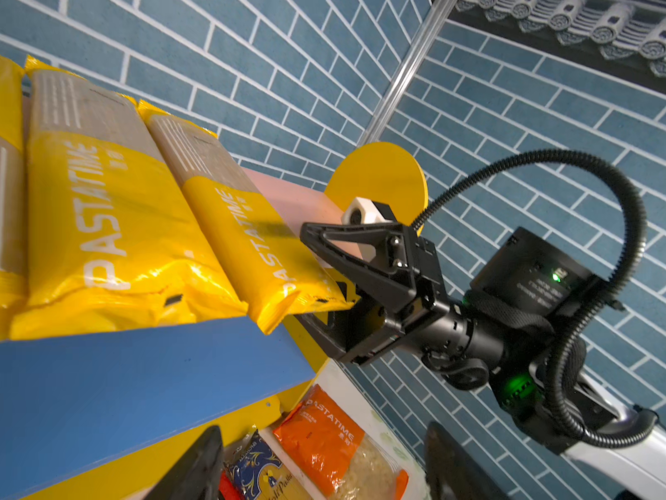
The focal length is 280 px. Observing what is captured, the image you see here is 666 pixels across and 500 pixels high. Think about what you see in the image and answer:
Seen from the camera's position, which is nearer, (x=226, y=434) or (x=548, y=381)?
(x=548, y=381)

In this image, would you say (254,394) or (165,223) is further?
(254,394)

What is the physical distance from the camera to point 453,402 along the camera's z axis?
0.697 metres

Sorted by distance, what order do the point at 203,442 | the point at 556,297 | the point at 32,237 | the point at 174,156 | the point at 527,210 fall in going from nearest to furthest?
the point at 203,442
the point at 32,237
the point at 556,297
the point at 174,156
the point at 527,210

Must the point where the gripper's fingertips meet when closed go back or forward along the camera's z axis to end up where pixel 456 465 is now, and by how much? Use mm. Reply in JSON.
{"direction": "back", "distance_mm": 20}

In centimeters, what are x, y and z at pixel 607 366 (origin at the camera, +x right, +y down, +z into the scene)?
(53.0, 21.2, 54.9)

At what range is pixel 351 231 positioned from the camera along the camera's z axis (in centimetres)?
18.7

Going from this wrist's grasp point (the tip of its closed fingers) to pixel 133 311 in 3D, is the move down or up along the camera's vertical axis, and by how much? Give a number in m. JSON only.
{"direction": "up", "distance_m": 0.033}

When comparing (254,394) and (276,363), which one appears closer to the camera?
(254,394)

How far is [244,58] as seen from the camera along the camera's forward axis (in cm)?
46.8

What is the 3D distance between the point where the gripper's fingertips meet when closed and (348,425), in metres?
0.595

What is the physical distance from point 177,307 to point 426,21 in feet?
2.742

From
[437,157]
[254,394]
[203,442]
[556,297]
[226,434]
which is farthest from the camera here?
[437,157]

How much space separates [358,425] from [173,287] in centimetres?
68.9

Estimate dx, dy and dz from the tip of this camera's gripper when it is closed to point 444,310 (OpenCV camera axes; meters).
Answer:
(0.072, -0.023, 0.080)

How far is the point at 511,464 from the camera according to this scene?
2.058 ft

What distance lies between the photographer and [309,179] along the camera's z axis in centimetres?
75.8

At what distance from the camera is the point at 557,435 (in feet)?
0.667

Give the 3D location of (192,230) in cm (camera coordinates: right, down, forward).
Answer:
(-8.5, -1.0, 16.6)

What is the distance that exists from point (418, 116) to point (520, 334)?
659 millimetres

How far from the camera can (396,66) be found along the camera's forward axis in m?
0.740

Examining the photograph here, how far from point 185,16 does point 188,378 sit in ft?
1.520

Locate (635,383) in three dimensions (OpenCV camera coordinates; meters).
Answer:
(0.561, 0.232, 0.527)

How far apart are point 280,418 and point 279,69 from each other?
2.111 feet

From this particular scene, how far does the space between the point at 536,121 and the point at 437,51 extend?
284 mm

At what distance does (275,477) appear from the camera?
1.410 ft

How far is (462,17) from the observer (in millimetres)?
699
